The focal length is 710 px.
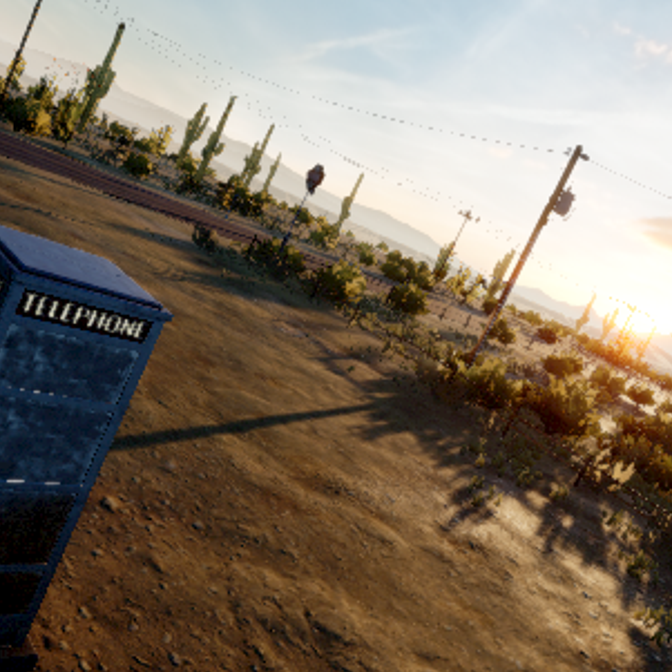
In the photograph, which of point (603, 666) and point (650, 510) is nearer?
point (603, 666)

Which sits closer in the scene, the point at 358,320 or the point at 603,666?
the point at 603,666

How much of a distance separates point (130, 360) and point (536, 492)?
1316 cm

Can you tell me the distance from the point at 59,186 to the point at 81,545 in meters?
21.6

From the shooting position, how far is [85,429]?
4539mm

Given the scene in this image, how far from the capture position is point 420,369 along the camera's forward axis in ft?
72.0

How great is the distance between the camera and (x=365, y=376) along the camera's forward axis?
19.1 meters

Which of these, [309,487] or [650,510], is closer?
[309,487]

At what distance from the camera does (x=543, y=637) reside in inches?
360

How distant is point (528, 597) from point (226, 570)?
16.3 feet

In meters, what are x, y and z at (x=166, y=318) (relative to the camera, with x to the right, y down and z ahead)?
(-1.07, -0.11, 4.53)

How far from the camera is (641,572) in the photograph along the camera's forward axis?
13748mm

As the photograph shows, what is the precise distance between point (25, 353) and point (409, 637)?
5.42 meters

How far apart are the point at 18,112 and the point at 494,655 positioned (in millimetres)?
36008

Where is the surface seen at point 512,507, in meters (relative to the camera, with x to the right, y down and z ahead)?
(3.42, 3.33, 13.79)

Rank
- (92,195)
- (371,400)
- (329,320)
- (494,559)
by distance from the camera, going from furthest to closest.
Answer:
(92,195)
(329,320)
(371,400)
(494,559)

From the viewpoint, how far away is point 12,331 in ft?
13.1

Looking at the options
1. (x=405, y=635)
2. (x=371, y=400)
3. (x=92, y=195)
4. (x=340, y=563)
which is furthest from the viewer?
(x=92, y=195)

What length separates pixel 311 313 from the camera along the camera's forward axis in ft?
81.0

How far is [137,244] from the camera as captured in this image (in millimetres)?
21510

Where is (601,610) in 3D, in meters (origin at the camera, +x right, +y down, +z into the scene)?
(4.07, 4.20, 10.90)

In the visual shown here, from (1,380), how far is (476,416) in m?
17.1

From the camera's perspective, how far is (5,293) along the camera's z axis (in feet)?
12.8
